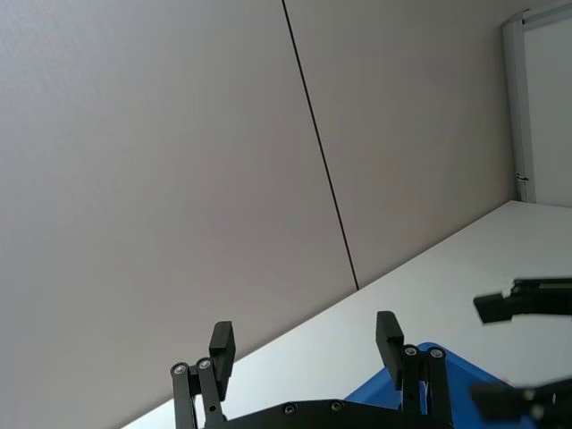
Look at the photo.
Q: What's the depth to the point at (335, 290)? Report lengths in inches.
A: Approximately 23.7 inches.
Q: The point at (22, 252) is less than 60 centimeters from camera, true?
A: yes
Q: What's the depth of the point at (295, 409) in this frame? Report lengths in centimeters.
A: Looks like 13.3 centimeters.
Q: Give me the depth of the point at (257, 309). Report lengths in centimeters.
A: It's 54.1 centimeters away.
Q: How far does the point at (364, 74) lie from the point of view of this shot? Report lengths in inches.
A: The depth is 22.0 inches.
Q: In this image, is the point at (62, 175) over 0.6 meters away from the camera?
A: no
